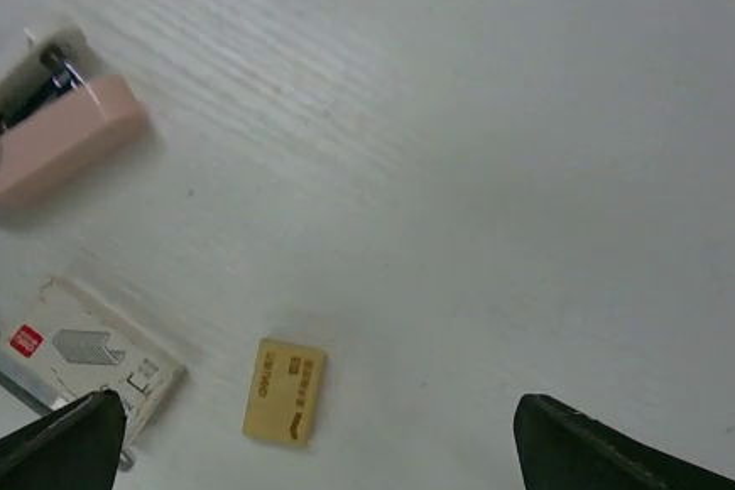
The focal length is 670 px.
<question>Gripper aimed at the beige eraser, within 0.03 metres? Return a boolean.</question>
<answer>false</answer>
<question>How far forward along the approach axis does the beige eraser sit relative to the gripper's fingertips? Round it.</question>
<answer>approximately 0.04 metres</answer>
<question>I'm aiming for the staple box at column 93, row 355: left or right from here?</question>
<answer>left</answer>
